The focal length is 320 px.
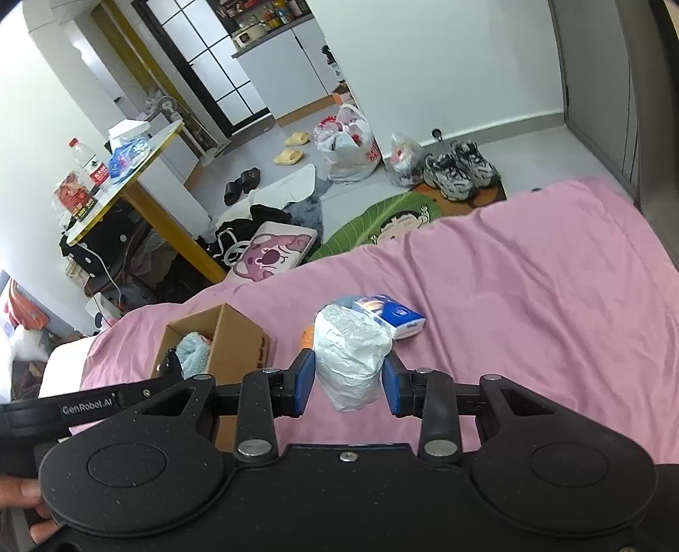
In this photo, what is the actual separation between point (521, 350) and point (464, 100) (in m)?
1.181

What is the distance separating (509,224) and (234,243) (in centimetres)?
116.1

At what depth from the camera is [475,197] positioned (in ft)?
3.411

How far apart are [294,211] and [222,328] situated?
114.9cm

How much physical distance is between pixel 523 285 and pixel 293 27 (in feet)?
7.559

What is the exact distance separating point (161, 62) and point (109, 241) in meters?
2.186

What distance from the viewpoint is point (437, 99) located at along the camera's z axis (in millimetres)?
1102

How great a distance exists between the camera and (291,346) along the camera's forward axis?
42.8cm

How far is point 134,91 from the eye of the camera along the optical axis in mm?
2048

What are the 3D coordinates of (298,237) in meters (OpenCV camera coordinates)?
(-0.190, -0.167, 1.201)

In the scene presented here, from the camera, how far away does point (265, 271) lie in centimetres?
112.1

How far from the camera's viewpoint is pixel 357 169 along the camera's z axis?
1.344 m

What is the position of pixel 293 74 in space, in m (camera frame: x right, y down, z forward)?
(-0.408, -1.520, 1.966)

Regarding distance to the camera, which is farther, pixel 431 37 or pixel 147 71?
pixel 147 71

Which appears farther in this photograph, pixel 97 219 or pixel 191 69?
pixel 191 69

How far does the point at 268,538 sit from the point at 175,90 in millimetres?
3334

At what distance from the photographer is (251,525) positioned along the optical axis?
36 millimetres

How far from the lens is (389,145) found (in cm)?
127.2

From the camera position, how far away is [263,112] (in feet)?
8.633

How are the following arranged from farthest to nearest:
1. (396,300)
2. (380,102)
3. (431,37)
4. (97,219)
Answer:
(380,102) > (431,37) > (97,219) > (396,300)

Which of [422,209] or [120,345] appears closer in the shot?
[120,345]

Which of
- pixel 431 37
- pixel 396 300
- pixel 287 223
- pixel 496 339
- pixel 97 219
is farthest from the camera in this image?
pixel 287 223

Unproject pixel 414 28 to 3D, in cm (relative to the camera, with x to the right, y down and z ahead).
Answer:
(24.3, -92.5, 87.4)
